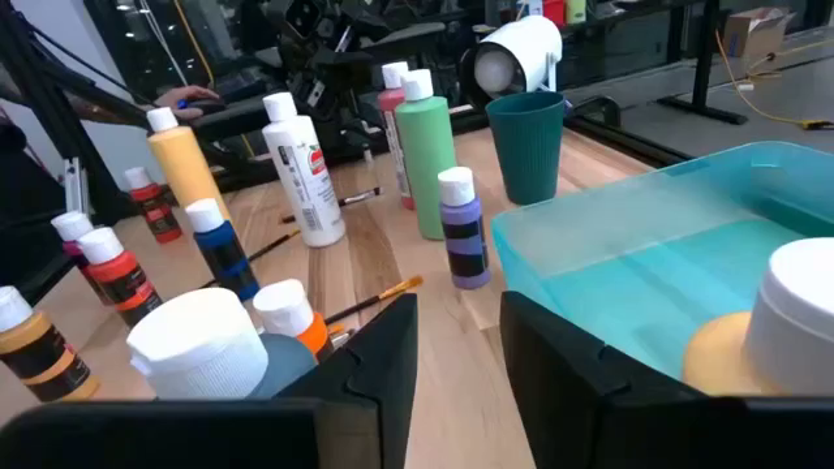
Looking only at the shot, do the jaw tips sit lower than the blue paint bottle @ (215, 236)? Yes
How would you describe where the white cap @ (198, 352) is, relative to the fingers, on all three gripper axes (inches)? 2.5 inches left, then 0.2 inches down, then 0.6 inches back
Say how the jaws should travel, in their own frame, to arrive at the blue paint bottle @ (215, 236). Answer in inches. 7.7 inches left, then 3.0 inches down, then 9.8 inches forward
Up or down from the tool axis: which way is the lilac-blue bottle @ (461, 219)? Down
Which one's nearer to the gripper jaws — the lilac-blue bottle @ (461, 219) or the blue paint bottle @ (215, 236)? The lilac-blue bottle
